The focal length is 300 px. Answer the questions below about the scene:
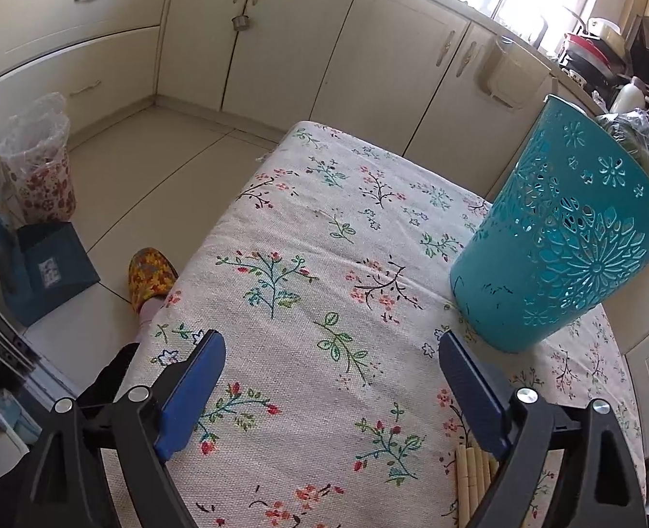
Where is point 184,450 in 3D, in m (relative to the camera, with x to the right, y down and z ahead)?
(-0.057, 0.076, 0.093)

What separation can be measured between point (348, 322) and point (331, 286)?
25mm

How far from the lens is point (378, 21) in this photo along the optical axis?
27.61 inches

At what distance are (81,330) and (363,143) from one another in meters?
0.625

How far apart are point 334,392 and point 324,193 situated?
0.156 metres

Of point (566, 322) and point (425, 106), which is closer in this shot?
point (566, 322)

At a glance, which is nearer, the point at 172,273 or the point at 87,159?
the point at 172,273

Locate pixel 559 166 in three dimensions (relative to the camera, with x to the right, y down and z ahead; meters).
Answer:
(0.129, -0.052, 0.118)

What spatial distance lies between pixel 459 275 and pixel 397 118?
0.890 m

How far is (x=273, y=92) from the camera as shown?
0.950 m

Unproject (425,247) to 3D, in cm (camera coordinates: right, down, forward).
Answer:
(8.5, -1.4, 23.9)

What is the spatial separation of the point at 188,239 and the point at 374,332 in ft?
2.147

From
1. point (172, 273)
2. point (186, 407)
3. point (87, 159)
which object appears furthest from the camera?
point (87, 159)

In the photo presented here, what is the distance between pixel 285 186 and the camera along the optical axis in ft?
0.734

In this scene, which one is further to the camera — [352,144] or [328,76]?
[328,76]

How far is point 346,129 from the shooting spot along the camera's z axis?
0.998 m

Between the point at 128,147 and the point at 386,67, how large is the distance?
3.099 ft

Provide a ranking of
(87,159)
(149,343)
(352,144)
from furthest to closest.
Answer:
(87,159)
(352,144)
(149,343)

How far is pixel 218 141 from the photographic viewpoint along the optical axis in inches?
39.82

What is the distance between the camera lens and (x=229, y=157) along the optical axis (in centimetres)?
96.9

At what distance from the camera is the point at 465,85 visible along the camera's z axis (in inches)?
30.37

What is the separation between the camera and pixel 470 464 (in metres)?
0.123

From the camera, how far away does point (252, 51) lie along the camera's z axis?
0.848m
